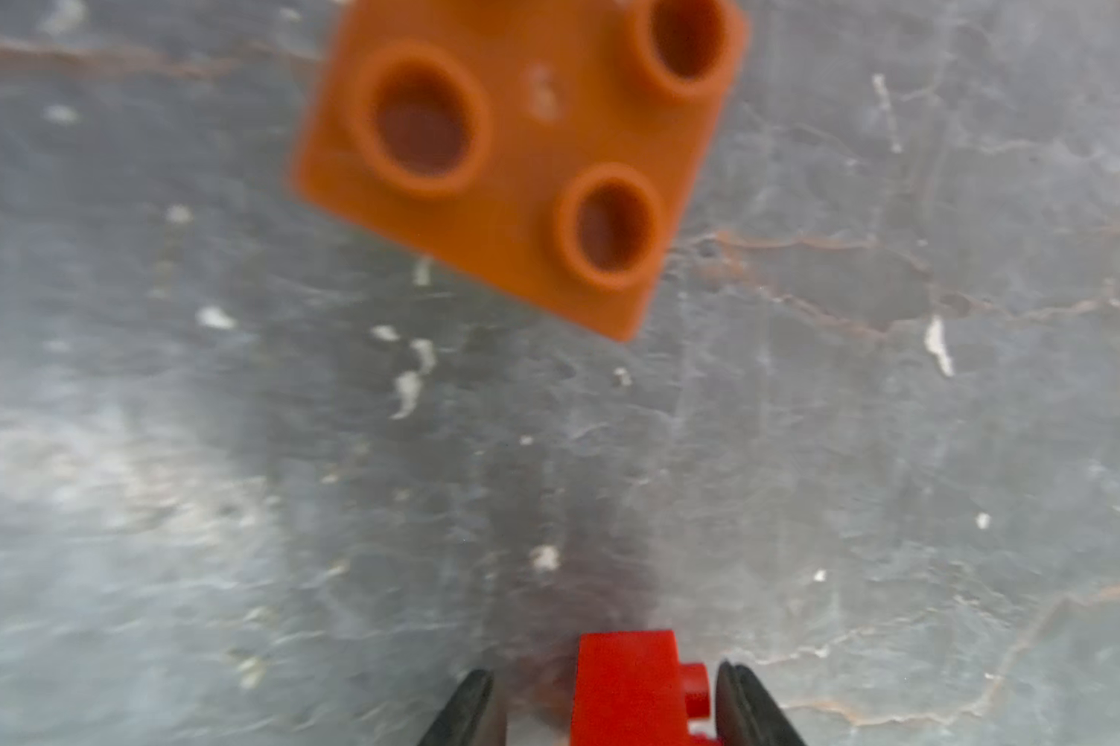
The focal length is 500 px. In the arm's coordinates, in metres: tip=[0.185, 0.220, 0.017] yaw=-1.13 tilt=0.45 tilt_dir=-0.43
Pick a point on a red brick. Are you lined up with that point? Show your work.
Red brick: at (629, 742)
Going straight down, the gripper lands at: (612, 692)
Offset right in the picture ≈ -0.004 m
Offset up in the picture ≈ 0.006 m (measured in the arm's xy plane; from this camera angle, the point appears below the landing spot)
Picture right, in the arm's axes = (cos(yaw), sin(yaw)) = (cos(-1.13), sin(-1.13)) = (0.427, -0.904)
Picture up, in the arm's axes = (-sin(yaw), cos(yaw)) = (0.904, 0.427)
Move = offset right * picture right + offset up * picture up = -0.004 * (0.427, -0.904) + 0.006 * (0.904, 0.427) = (0.004, 0.006) m
Target = tip + move = (0.185, 0.220) + (0.004, 0.006) = (0.189, 0.226) m
Length of the move = sqrt(0.004^2 + 0.006^2) = 0.007 m
Lined up (within 0.02 m)? 0.007 < 0.02, so yes
